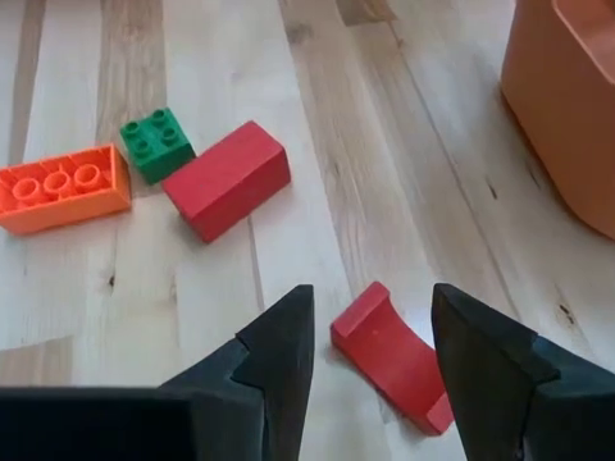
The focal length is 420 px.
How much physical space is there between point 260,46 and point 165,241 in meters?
0.160

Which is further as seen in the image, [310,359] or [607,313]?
[607,313]

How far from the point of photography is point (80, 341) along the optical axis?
20.7cm

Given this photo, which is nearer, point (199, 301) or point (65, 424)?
point (65, 424)

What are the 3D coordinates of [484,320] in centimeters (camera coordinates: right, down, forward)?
(3.5, 1.8, 7.9)

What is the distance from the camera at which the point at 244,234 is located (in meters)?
0.229

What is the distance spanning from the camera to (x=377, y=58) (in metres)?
0.286

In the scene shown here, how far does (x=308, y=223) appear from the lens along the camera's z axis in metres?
0.230

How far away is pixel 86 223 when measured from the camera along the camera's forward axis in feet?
0.784

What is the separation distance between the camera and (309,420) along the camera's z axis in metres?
0.183

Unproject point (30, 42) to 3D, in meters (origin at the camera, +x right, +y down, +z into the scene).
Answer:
(-0.205, -0.139, 0.316)

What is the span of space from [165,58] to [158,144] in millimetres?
96

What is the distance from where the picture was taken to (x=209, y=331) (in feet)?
0.674

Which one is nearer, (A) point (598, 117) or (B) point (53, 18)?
(A) point (598, 117)

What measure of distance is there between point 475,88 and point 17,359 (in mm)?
303

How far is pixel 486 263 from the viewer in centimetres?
21.1

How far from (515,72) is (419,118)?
5.9cm

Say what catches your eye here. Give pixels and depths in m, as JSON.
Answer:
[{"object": "small green block", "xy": [155, 142], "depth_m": 0.239}, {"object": "curved red block", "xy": [392, 356], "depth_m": 0.186}, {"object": "red brick", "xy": [228, 179], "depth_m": 0.211}, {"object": "orange studded block", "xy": [59, 188], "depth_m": 0.224}]
